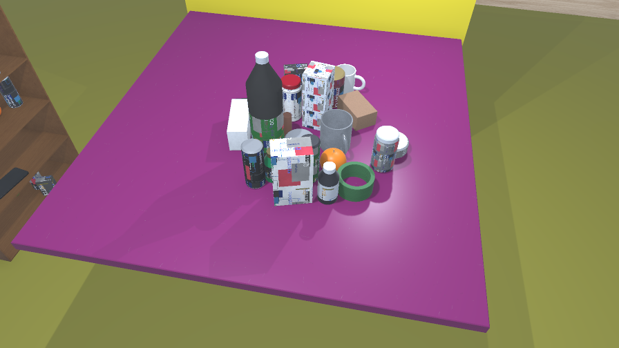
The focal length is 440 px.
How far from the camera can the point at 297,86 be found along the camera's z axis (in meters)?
1.226

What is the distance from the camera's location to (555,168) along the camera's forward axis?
213.8 cm

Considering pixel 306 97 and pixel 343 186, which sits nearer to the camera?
pixel 343 186

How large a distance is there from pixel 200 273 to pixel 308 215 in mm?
289

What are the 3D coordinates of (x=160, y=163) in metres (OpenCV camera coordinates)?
(-0.405, -0.027, 1.189)

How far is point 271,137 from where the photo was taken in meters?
1.130

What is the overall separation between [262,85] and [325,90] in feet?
0.726

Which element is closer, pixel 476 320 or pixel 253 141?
pixel 476 320

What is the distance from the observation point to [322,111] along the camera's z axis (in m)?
1.233

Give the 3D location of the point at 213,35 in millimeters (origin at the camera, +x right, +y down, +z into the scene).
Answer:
(-363, -521, 1646)

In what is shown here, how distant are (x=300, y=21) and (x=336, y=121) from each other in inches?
26.25

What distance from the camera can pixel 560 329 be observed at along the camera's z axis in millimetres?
1590

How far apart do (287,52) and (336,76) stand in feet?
1.170

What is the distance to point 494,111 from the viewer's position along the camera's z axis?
2.432m

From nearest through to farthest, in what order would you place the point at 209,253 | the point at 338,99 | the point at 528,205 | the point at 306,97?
the point at 209,253 → the point at 306,97 → the point at 338,99 → the point at 528,205

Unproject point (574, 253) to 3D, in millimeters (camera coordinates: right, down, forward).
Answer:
(1097, 327, 1811)

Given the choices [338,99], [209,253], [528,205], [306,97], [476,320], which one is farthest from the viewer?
[528,205]

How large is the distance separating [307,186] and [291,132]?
235mm

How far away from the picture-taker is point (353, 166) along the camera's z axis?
1138mm

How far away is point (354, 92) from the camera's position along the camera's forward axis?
4.372ft

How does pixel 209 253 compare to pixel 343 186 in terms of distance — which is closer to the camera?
pixel 209 253

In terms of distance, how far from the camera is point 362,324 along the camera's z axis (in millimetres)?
1590

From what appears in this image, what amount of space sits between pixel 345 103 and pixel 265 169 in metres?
0.342
